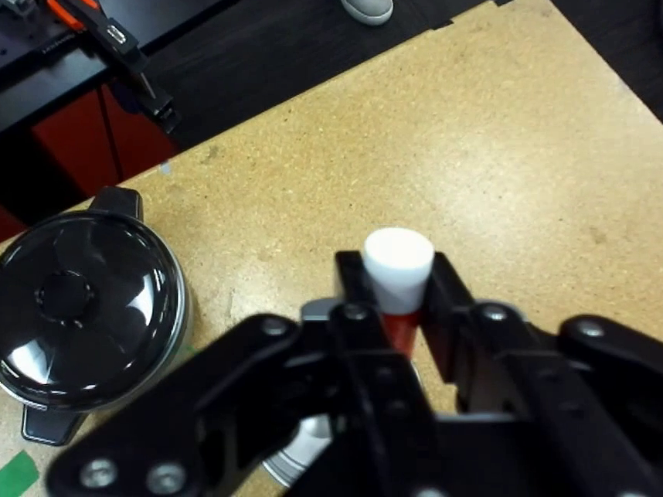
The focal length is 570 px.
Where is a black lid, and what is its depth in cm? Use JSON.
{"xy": [81, 297], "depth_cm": 31.3}
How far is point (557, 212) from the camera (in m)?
0.426
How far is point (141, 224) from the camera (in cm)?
35.4
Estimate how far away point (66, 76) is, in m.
0.460
